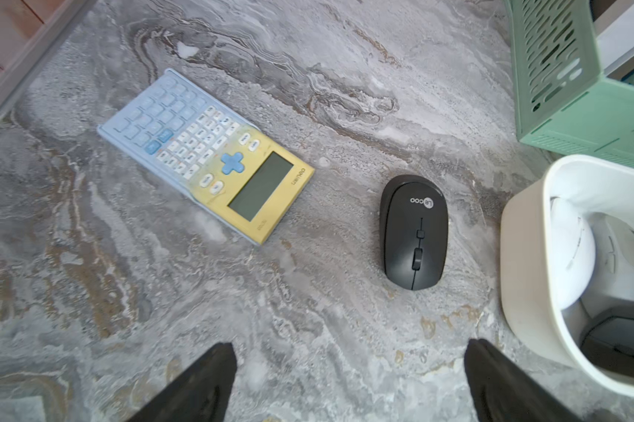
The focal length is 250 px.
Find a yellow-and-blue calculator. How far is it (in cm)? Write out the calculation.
Location: (176, 131)
Opposite edges: (134, 99), (288, 208)
Size in pixels = √((288 − 134)² + (208 − 99)²) = 189 px
Actual size ≈ 15.9 cm
Depth = focal length × actual size / size in pixels = 250 × 15.9 / 189 = 21.0 cm
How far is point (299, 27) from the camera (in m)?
0.287
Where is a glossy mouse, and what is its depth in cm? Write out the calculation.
Location: (414, 209)
Opposite edges: (379, 232), (447, 233)
Size in pixels = √((447 − 379)² + (233 − 232)²) = 68 px
Actual size ≈ 5.7 cm
Depth = focal length × actual size / size in pixels = 250 × 5.7 / 68 = 21.0 cm
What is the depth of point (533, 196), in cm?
21.0
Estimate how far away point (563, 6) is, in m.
0.264
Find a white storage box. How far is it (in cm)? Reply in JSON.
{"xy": [627, 197], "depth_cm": 23.0}
